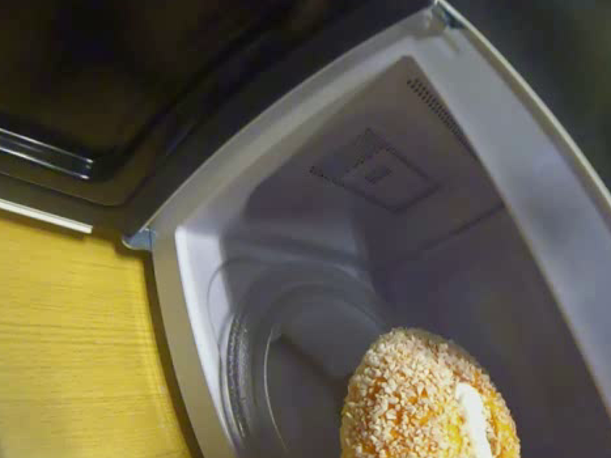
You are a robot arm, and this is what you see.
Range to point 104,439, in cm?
~18.2cm
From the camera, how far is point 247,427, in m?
~0.200m
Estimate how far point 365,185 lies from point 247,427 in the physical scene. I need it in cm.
~22.3cm
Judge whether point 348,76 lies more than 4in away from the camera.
yes
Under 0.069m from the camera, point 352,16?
no
